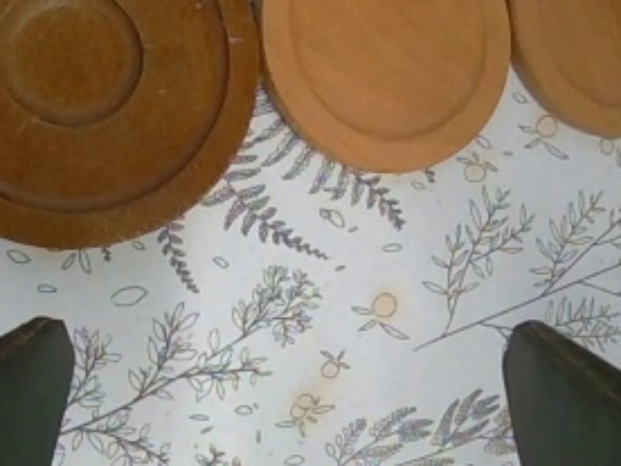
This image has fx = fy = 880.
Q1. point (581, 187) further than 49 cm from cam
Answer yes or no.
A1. No

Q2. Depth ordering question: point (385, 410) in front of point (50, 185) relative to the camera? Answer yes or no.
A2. No

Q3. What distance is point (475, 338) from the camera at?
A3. 30 cm

